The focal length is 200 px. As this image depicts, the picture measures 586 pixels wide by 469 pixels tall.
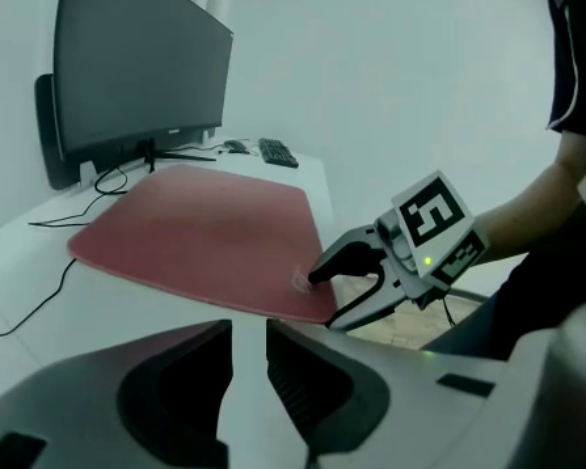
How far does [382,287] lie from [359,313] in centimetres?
3.6

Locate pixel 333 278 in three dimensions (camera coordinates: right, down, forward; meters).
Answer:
(0.066, 0.071, 0.322)

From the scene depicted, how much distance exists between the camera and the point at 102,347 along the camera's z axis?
12.3cm

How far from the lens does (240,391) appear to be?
0.154 m

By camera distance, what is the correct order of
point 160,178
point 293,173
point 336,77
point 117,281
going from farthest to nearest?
point 336,77 → point 293,173 → point 160,178 → point 117,281

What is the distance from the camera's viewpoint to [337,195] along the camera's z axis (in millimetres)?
1312

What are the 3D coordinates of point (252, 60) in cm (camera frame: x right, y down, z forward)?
(-17.2, -94.1, 83.8)

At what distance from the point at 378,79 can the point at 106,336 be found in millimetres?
1399

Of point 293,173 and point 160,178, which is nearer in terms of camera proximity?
point 160,178

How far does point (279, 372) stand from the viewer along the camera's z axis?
0.089 m

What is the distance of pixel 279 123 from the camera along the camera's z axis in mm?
1055

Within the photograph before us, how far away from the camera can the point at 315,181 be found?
2.407 ft

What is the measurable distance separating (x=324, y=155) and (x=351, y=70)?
507 millimetres

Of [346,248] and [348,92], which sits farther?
[348,92]

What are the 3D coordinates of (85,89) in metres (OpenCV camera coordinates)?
(-0.318, -0.239, 0.160)

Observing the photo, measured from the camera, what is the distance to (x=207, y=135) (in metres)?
0.804

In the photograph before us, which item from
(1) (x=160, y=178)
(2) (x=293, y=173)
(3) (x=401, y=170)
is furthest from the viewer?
(3) (x=401, y=170)

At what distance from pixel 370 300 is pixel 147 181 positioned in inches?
19.95

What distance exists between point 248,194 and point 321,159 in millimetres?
841

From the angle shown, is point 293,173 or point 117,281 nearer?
point 117,281

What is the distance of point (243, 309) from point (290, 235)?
191 mm

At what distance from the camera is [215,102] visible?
1.936ft

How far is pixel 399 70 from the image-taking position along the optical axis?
87.0cm
